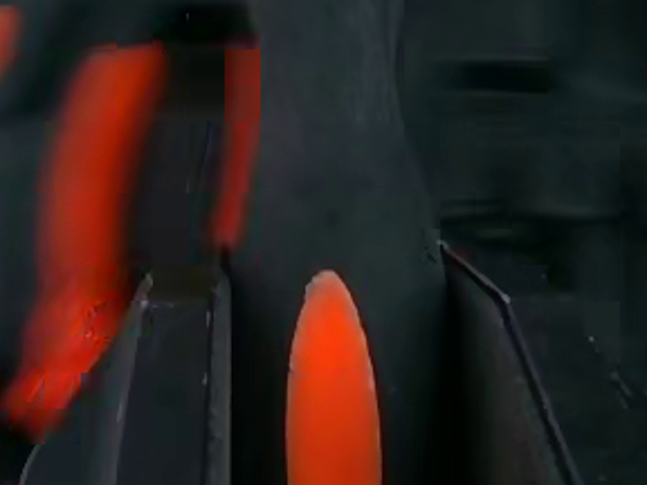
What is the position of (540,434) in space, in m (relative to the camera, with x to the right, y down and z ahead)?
(0.015, 0.014, 0.064)

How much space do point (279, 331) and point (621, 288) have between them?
3.88 inches

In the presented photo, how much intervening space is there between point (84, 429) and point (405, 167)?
3.9cm

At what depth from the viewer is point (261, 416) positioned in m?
0.077

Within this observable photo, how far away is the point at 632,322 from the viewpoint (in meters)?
0.157

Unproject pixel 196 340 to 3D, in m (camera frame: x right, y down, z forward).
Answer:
(-0.011, 0.008, 0.073)

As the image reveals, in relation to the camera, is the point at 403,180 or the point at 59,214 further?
the point at 59,214

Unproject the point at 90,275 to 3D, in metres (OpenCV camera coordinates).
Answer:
(-0.044, 0.006, 0.165)

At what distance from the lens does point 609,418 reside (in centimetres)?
6.5

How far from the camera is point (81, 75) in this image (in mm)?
185

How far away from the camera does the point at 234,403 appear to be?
0.259ft

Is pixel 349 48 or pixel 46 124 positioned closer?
pixel 349 48

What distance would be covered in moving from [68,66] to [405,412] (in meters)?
0.136

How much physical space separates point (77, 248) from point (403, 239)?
101 millimetres

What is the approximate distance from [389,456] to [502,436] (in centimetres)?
1.0

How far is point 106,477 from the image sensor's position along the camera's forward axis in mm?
60

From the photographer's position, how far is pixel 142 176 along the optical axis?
180 millimetres

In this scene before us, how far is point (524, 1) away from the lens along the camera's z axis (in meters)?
0.190

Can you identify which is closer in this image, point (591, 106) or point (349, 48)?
point (349, 48)

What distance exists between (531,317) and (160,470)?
0.033 meters

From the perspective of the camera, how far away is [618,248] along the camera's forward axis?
0.162m
